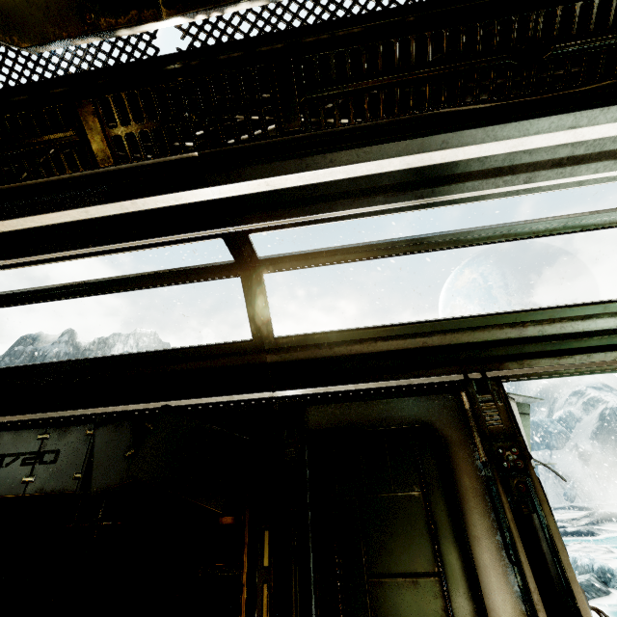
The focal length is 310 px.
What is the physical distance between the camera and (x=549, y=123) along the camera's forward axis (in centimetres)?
168

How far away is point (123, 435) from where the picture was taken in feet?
9.63

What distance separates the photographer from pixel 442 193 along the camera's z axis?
2.04 metres

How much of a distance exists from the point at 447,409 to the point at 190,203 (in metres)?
2.59

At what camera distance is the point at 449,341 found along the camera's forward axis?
2656mm

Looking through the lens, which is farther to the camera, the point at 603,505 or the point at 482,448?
the point at 603,505

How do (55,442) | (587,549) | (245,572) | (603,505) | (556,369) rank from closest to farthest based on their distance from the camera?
(245,572) < (556,369) < (55,442) < (587,549) < (603,505)

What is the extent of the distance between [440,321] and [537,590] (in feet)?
5.90

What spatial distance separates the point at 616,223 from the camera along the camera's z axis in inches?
91.9

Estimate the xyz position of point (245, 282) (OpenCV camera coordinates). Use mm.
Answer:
(-540, -218, 2637)

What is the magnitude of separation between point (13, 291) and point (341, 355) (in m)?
2.97

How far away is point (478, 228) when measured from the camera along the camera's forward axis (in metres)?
2.36

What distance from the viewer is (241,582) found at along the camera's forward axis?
227 cm

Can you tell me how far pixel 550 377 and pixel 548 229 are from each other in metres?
1.30

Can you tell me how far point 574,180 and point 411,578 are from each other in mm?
2923

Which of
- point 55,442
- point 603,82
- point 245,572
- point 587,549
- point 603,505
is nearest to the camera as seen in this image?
point 603,82

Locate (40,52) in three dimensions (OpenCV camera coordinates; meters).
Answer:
(-1.46, -1.39, 1.68)

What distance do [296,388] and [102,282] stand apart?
1948mm

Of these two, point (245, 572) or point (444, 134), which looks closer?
point (444, 134)

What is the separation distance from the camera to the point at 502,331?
2604mm

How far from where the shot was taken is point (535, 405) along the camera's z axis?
55469 mm

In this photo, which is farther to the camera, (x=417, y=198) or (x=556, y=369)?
(x=556, y=369)

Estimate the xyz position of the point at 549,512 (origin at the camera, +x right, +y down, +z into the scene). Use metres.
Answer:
(1.62, 1.37, 2.08)
